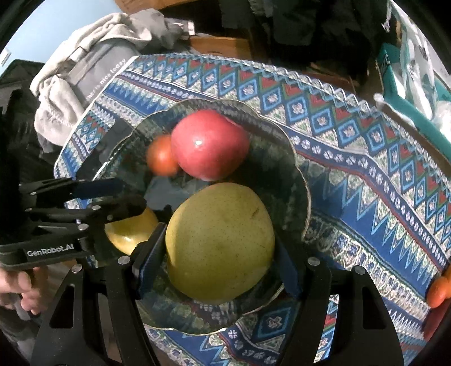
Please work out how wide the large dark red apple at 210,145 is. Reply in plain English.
7 centimeters, roughly.

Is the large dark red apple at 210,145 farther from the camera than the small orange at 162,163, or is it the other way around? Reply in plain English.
the small orange

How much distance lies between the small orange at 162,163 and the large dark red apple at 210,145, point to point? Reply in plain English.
~7 centimeters

